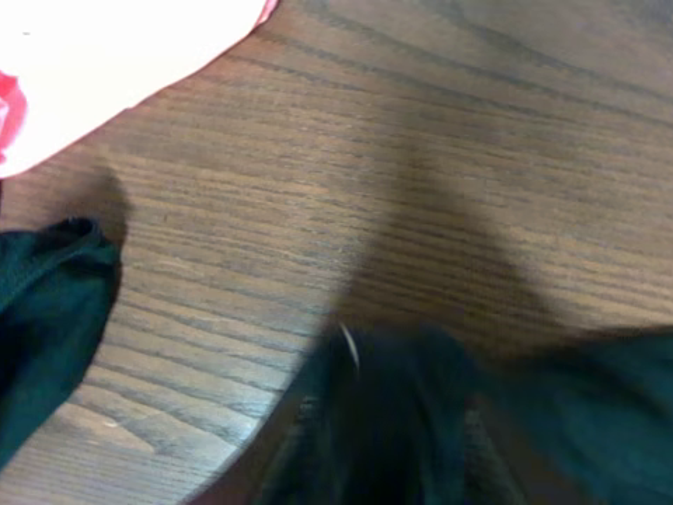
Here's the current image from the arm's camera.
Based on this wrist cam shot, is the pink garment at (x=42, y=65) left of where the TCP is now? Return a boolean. true
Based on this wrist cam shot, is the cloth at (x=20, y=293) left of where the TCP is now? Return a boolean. true
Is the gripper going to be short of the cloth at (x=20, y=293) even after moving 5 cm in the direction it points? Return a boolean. true
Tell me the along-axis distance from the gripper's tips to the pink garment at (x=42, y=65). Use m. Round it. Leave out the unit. 0.16
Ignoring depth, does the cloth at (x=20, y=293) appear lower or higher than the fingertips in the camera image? higher
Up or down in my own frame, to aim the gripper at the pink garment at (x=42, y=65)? up
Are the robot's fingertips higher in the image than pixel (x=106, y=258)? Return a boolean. false
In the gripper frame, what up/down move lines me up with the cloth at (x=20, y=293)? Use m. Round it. down 0.02
